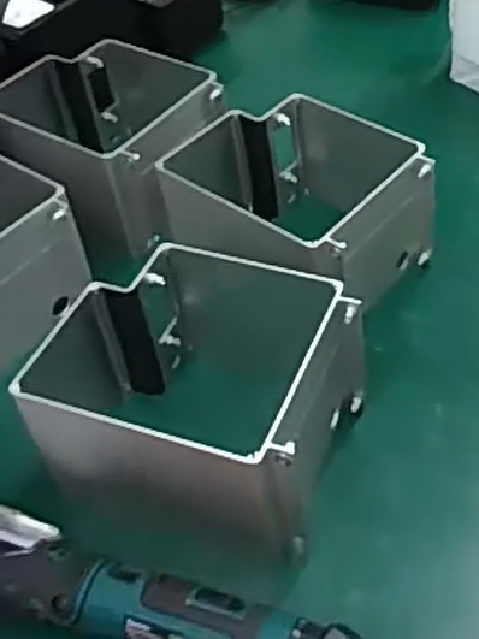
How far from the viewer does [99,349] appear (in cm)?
56.5

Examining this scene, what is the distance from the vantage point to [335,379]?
56.4cm

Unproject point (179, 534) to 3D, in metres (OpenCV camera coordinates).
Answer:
(-0.034, 0.130, 0.577)

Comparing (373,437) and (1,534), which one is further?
(373,437)

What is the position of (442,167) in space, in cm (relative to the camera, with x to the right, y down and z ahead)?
(17.3, -12.9, 71.2)

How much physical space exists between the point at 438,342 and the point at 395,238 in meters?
0.086

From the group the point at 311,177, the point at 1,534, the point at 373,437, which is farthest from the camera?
the point at 311,177

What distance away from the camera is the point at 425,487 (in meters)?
0.537

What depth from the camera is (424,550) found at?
51.2 centimetres

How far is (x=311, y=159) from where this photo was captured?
2.239ft

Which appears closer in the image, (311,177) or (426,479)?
(426,479)

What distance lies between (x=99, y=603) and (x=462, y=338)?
28.8cm

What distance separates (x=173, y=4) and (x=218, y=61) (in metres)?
0.076

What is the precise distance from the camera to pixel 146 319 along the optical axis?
565 millimetres

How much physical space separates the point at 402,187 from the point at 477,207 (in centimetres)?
11.4

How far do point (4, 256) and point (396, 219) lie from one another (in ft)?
0.875

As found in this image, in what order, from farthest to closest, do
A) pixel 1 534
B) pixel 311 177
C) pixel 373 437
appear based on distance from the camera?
pixel 311 177 → pixel 373 437 → pixel 1 534

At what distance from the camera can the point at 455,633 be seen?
477 mm

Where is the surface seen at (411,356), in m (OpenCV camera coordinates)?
(0.120, 0.025, 0.601)

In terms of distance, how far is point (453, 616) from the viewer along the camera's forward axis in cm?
48.3

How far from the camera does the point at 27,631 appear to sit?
0.487m

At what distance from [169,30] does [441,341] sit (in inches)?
17.53
